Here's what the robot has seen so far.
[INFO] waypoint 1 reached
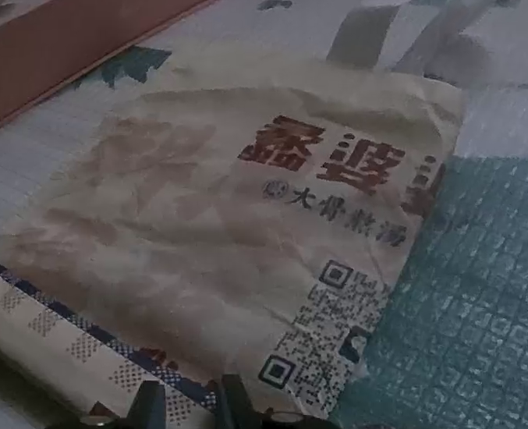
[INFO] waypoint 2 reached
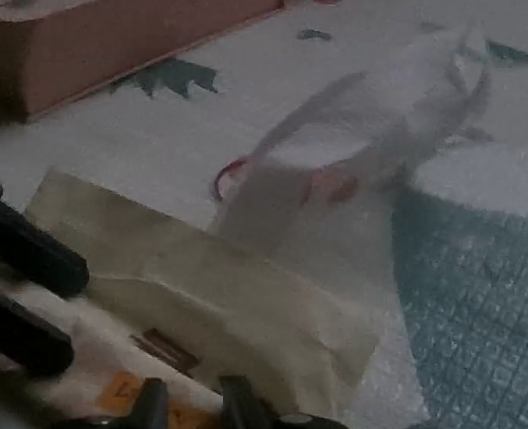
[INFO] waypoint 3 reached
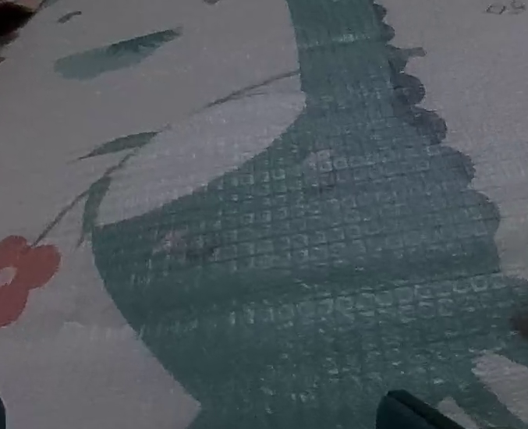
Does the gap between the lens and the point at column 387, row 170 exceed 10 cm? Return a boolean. True
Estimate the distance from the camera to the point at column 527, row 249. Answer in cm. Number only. 21.7
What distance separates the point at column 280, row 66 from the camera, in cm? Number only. 35.5
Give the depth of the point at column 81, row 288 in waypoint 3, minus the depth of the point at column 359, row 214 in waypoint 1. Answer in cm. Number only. 4.7
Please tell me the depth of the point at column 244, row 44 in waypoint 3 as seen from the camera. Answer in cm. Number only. 38.8
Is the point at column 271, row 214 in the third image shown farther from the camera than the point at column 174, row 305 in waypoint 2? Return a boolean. True
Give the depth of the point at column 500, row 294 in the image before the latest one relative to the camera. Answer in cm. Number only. 21.4
